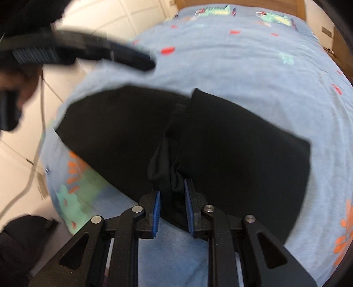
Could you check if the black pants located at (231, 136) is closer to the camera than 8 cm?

No.

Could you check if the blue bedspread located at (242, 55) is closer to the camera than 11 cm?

No.

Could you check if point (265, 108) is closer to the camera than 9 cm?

No.

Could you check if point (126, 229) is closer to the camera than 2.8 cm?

No.

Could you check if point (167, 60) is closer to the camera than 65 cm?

Yes.

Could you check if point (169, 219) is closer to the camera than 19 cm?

Yes.

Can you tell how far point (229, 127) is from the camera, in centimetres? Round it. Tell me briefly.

The depth of point (229, 127) is 14 cm.

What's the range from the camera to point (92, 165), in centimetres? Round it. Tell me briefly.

From the lens, point (92, 165) is about 20 cm away.

